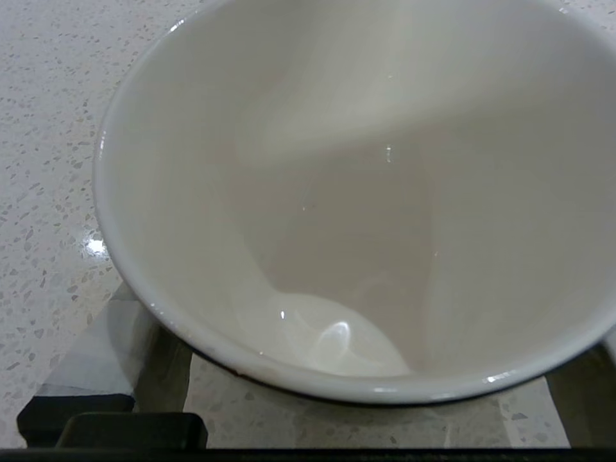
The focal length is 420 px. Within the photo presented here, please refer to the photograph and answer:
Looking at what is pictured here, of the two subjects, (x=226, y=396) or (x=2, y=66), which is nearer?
(x=226, y=396)

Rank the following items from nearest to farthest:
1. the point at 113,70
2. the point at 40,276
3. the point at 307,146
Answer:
the point at 307,146
the point at 40,276
the point at 113,70

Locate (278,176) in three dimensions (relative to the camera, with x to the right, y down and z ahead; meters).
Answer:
(-0.009, -0.017, 0.131)

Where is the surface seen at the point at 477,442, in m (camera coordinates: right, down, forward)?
(0.055, 0.068, 0.132)

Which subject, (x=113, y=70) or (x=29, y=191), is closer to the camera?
(x=29, y=191)

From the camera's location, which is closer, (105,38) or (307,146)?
(307,146)

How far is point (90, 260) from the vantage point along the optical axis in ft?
0.633

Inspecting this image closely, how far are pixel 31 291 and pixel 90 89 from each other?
137 millimetres

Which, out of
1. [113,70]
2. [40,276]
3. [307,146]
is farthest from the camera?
[113,70]

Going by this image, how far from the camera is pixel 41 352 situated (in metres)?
0.171

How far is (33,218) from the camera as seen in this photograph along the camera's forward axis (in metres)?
0.212

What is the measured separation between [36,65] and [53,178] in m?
0.114

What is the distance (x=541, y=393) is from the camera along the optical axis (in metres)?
0.136

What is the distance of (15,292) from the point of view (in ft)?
0.621

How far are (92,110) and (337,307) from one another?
198mm

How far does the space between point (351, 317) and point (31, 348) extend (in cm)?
13.3

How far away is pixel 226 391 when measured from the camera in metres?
0.153

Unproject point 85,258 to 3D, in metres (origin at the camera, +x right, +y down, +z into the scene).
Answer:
(-0.102, 0.013, 0.194)

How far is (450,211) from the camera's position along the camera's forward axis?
0.429 ft

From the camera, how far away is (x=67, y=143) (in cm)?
23.9

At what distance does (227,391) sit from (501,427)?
95 mm

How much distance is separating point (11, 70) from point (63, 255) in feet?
0.571

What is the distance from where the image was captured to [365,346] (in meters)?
0.145
